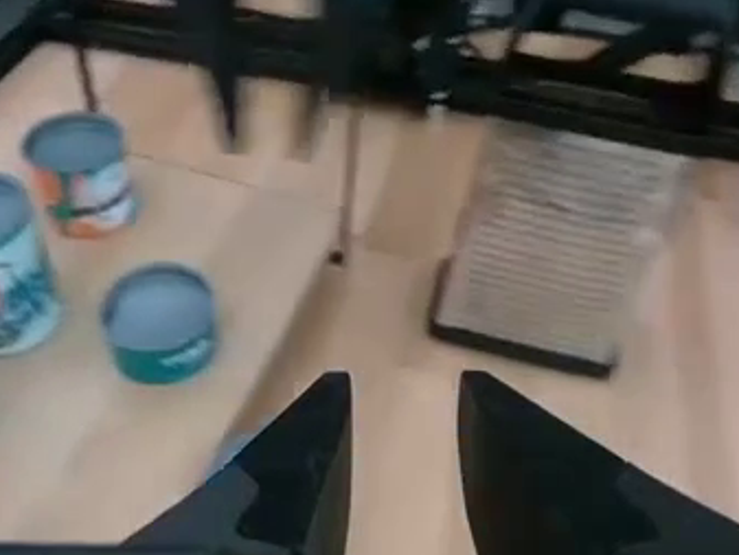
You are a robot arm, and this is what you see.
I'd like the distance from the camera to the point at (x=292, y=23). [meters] 0.728 meters
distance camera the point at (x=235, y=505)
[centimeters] 6.4 centimeters
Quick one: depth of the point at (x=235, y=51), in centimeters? 29.4 centimeters
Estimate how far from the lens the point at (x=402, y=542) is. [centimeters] 38.9 centimeters
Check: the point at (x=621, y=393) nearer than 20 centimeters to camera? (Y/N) N
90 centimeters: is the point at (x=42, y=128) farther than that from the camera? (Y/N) N
